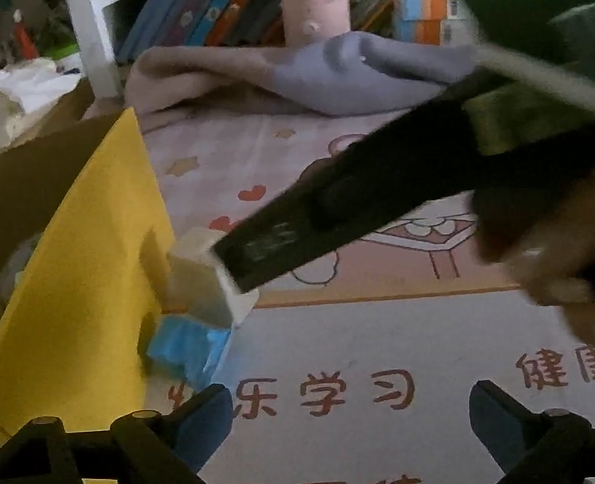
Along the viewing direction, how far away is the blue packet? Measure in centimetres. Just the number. 24.5
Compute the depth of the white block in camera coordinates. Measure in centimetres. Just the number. 25.5
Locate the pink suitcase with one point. no pink suitcase in view
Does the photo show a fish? no
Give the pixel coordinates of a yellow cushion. no yellow cushion in this image
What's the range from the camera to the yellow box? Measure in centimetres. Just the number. 19.1
